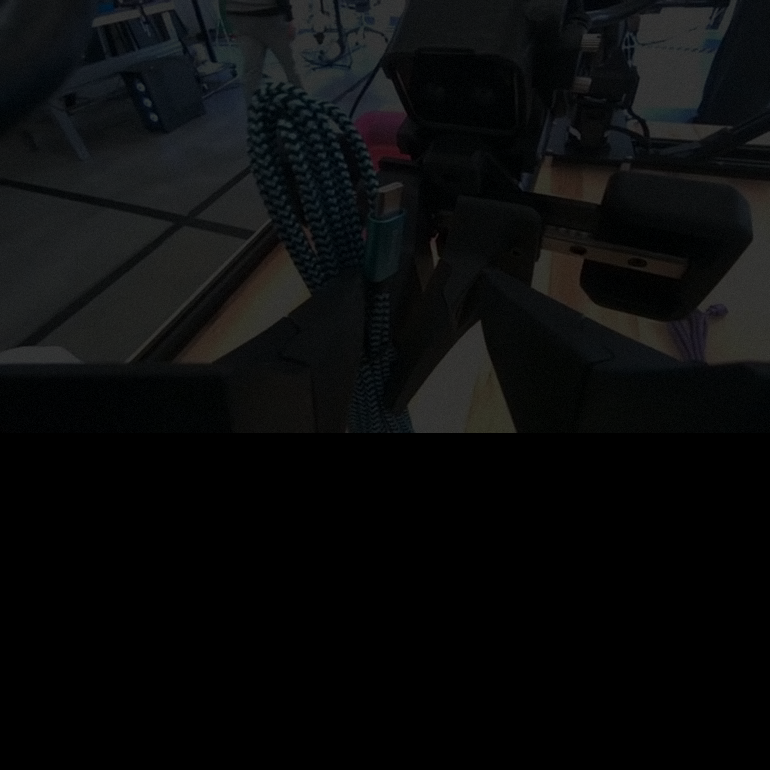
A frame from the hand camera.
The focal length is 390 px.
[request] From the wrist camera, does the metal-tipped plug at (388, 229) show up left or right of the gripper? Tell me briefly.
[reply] The metal-tipped plug at (388, 229) is positioned to the gripper's left.
